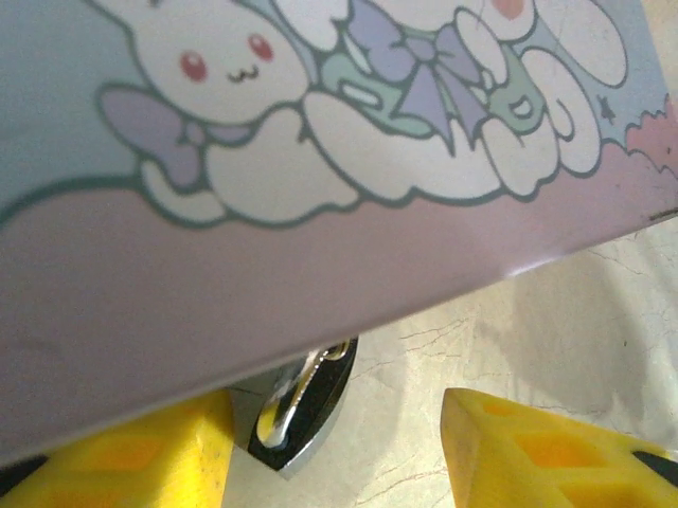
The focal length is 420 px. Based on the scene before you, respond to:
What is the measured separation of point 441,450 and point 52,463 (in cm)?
11.0

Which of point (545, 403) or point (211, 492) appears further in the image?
point (545, 403)

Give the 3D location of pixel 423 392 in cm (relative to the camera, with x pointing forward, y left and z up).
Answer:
(13.4, -2.9, -4.4)

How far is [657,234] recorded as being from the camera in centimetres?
27.9

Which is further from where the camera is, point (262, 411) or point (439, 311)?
point (439, 311)

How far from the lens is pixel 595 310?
8.26 inches

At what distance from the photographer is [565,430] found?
0.230ft

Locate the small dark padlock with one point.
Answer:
[302,406]

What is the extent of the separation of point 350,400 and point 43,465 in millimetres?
75

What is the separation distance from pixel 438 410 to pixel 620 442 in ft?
0.24

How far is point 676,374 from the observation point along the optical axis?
0.819 ft

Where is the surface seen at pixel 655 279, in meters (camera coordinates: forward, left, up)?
(0.261, -0.204, -0.016)

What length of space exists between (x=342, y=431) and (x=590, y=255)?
17.6 centimetres

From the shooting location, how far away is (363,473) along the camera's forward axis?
4.56 inches

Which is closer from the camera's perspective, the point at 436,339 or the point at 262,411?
the point at 262,411

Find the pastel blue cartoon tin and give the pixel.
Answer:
(319, 159)

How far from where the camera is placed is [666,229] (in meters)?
0.29

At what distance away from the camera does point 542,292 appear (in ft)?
0.61

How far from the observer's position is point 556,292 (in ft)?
0.63
